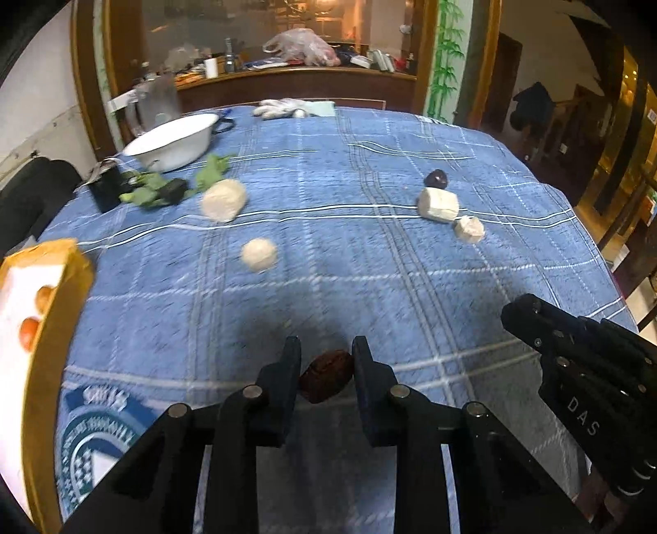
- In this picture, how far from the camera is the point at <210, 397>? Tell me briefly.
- The point at <210, 397> sits 11.4 cm from the camera.
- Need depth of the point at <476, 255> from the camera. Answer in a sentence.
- In this image, the depth of the point at <476, 255> is roughly 18.8 cm.
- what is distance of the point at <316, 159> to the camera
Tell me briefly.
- The depth of the point at <316, 159> is 27.2 cm.
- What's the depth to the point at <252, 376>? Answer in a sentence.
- The distance between the camera and the point at <252, 376> comes out to 12.4 cm.
